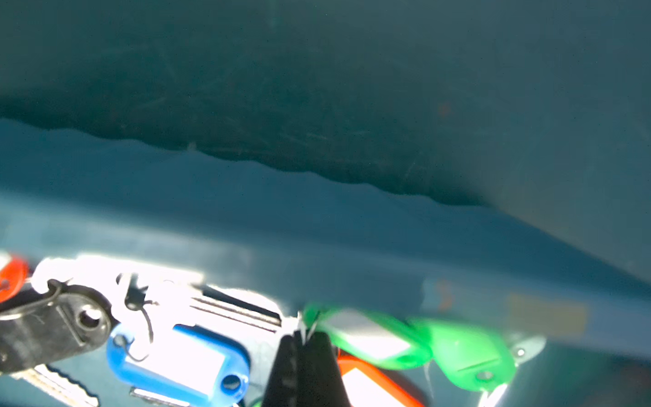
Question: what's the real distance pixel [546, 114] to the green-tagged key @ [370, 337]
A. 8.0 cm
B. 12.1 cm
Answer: A

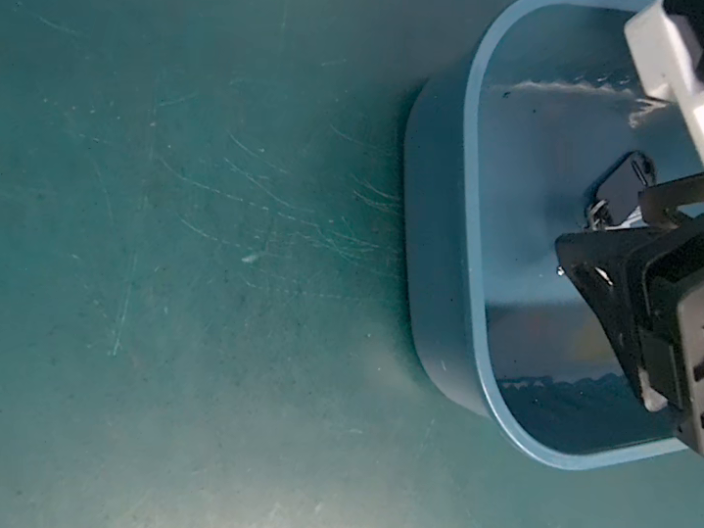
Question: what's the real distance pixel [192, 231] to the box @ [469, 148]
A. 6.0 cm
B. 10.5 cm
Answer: B

